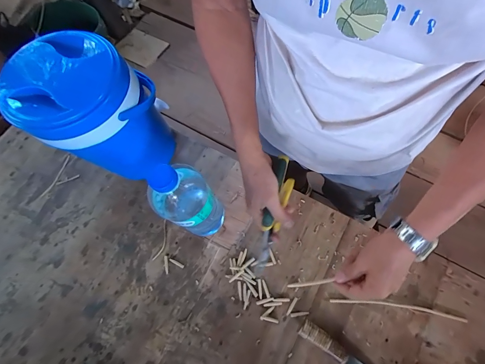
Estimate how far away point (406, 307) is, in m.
0.484
